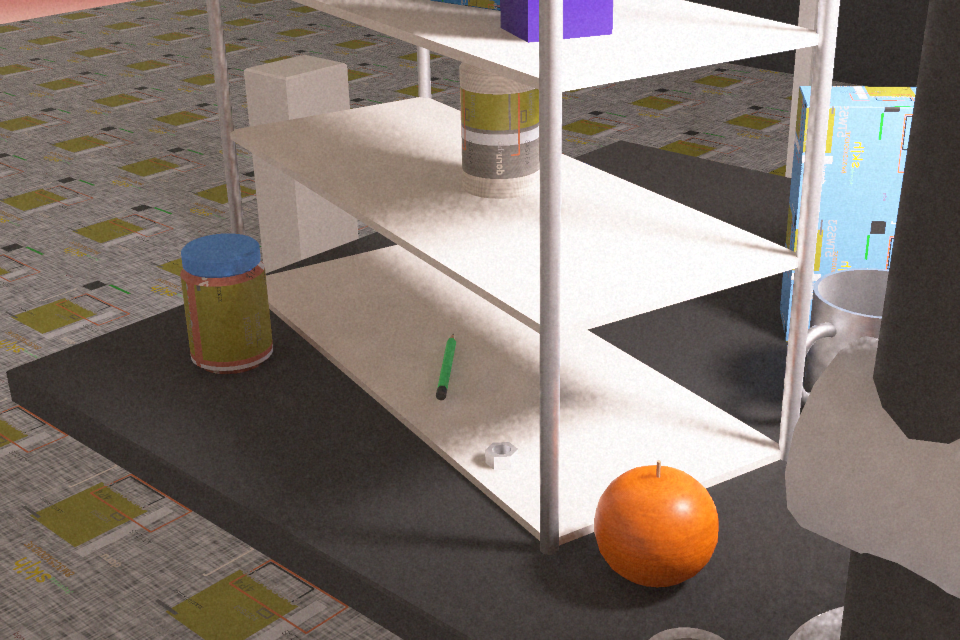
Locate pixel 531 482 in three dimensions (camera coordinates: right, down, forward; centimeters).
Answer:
(3.4, 10.6, 82.2)

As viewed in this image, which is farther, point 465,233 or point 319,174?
point 319,174

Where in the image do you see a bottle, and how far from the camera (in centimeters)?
[498, 135], 88.7 centimeters

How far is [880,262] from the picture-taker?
97.9cm

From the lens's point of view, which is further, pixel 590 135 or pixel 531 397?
pixel 590 135

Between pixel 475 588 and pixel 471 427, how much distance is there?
17.8cm

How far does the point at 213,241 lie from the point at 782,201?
0.63 meters

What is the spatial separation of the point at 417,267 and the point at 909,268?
698 mm

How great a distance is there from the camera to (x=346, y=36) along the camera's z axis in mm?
4988

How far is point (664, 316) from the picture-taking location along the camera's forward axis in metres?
1.07

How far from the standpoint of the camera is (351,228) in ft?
8.22

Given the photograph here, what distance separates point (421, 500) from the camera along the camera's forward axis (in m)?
0.82

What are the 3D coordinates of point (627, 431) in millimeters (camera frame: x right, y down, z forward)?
(103, 78, 880)

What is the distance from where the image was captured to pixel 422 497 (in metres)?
0.82

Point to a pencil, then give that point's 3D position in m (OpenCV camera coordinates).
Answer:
[446,368], at (-0.026, 0.037, 0.958)

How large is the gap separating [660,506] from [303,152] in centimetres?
47.2

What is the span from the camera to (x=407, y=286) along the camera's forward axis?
1124mm

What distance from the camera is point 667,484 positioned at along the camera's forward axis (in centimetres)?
70.7
